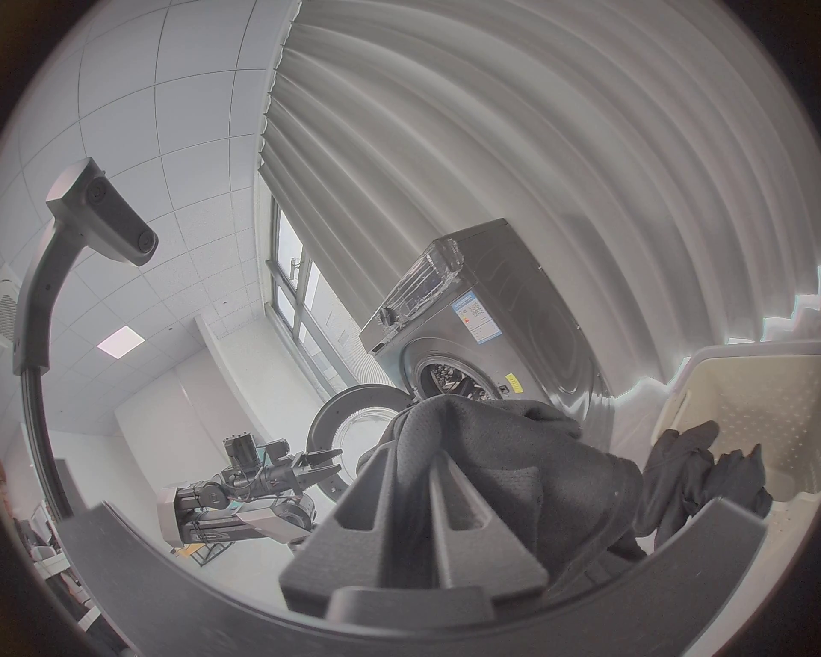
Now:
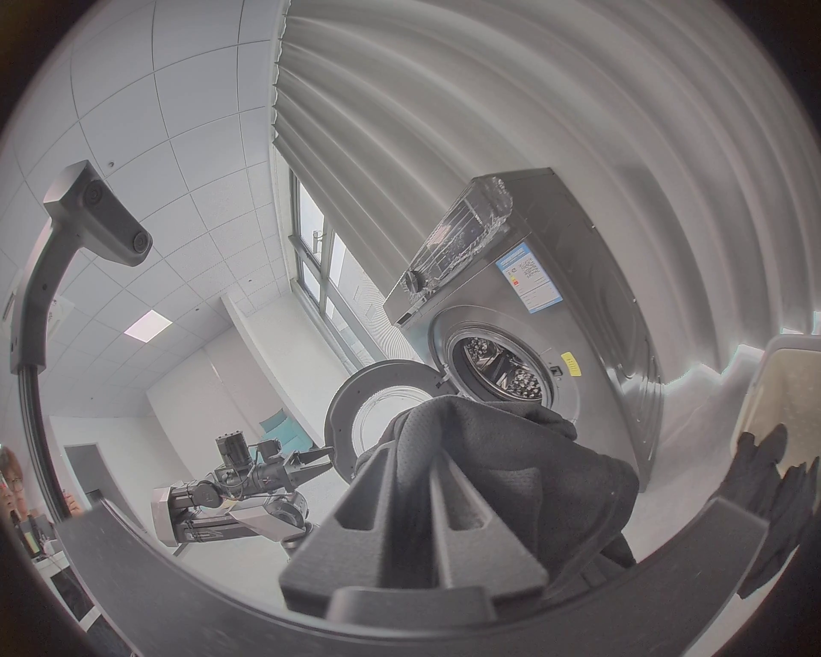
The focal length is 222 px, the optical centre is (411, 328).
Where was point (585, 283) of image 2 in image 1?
[524, 319]
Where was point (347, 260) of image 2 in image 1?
[320, 286]
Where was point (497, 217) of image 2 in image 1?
[450, 272]
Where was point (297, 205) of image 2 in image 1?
[277, 232]
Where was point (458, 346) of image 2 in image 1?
[425, 371]
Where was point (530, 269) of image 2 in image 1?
[476, 310]
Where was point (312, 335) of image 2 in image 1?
[284, 361]
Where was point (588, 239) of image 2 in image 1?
[532, 280]
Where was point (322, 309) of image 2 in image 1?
[295, 334]
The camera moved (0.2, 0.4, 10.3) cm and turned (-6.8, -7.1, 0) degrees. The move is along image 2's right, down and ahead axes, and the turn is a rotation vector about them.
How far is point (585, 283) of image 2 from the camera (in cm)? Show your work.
In image 1: (524, 319)
Lens distortion: too large to triangulate
Depth ≈ 33.3 cm
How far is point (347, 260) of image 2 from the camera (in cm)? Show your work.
In image 1: (320, 286)
Lens distortion: small
With the camera's turn undone = (320, 286) rotated by (6.8, 7.1, 0) degrees = (349, 260)
Shift in x = 349 - 347 = 2 px, too small to triangulate
Depth ≈ 239.8 cm
